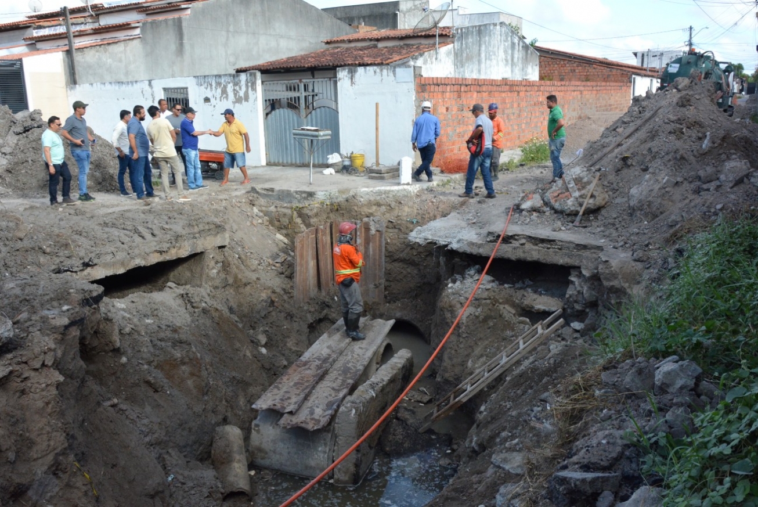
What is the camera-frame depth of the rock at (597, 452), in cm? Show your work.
Edges: (572, 448), (625, 448)
True span across the view ≈ 29.3 cm
Span in the image = 625 − 572 = 53 px
Focal length ≈ 600 px
Depth = focal length × true span / span in the image = 600 × 29.3 / 53 = 331.7 cm
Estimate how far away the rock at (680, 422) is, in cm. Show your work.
Edges: (679, 406), (679, 438)
True span across the view ≈ 16.9 cm
Span in the image = 438 − 406 = 32 px
Depth = focal length × true span / span in the image = 600 × 16.9 / 32 = 316.9 cm
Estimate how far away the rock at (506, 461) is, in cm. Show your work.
Edges: (490, 460), (526, 460)
True span across the view ≈ 26.3 cm
Span in the image = 526 − 490 = 36 px
Depth = focal length × true span / span in the image = 600 × 26.3 / 36 = 438.3 cm
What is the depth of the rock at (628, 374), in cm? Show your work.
Edges: (601, 376), (655, 376)
True span across the view ≈ 34.0 cm
Span in the image = 655 − 601 = 54 px
Depth = focal length × true span / span in the image = 600 × 34.0 / 54 = 377.8 cm
